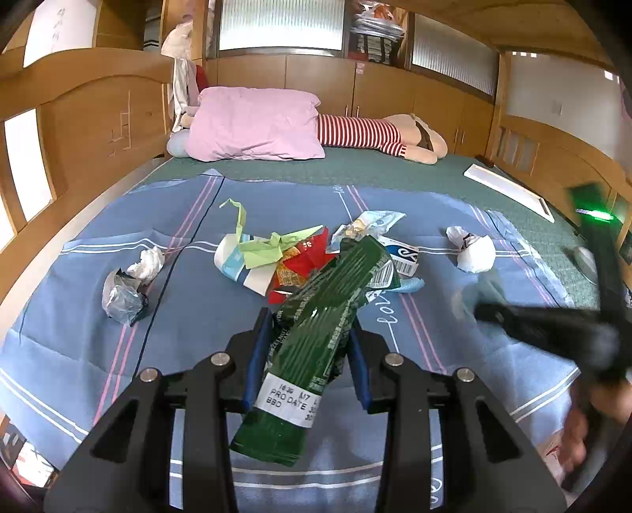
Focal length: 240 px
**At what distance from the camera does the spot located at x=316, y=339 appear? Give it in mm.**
Somewhere near 90 millimetres.

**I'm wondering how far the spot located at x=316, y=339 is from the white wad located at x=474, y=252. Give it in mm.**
Close to 349 millimetres.

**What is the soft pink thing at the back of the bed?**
A pillow

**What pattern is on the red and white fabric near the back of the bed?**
Stripes

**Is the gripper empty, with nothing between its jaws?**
No

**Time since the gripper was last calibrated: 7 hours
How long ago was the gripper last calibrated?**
The gripper was last calibrated 7 hours ago.

